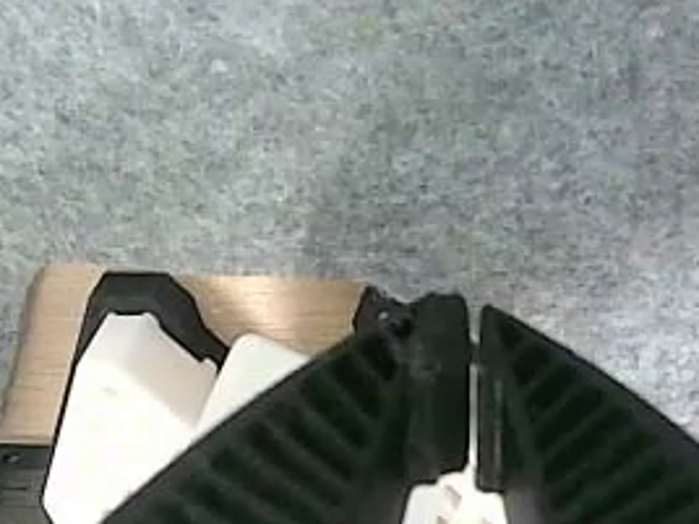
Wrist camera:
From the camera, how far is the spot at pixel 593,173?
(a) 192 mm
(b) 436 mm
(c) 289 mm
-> a
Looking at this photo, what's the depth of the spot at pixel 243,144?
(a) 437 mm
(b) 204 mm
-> b
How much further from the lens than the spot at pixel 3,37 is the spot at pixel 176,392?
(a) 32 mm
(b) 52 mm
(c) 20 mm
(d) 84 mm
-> a
